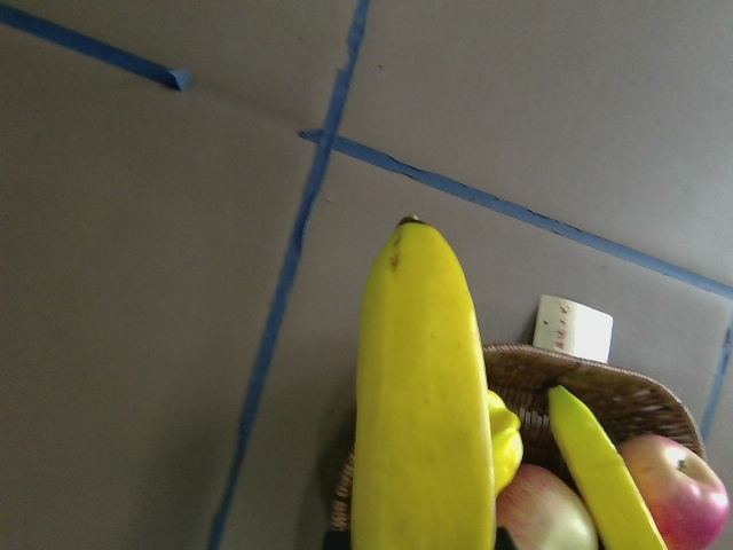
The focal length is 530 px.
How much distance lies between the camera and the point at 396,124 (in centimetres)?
35.8

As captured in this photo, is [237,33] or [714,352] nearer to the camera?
[237,33]

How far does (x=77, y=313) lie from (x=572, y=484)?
1.150ft

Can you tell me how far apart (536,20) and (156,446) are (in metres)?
0.39

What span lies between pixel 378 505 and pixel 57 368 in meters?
0.27

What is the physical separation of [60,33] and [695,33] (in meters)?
0.47

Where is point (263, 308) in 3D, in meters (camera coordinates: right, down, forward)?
(-0.067, 0.023, 0.343)

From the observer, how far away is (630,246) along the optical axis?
431 mm

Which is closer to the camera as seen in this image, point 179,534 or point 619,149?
point 179,534

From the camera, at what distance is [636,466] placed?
14.86 inches

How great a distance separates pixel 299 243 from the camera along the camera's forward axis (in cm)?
34.6

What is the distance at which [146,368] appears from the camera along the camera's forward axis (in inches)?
12.75

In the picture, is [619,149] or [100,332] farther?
[619,149]

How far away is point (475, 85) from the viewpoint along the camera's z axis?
0.37 m

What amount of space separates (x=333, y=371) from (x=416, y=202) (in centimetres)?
13.0

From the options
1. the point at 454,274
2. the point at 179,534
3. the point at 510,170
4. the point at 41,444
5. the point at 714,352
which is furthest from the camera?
the point at 714,352

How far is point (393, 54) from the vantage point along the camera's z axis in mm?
353

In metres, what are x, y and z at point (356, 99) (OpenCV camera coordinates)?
(-0.007, -0.114, 0.348)

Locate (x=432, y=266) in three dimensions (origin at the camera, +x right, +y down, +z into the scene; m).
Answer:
(0.016, -0.002, 0.135)

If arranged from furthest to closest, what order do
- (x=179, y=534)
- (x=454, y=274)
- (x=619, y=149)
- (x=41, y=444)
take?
(x=619, y=149), (x=179, y=534), (x=41, y=444), (x=454, y=274)

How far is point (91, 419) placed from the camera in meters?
0.32

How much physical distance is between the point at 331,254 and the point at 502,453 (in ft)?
0.55

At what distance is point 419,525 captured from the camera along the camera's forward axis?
109mm
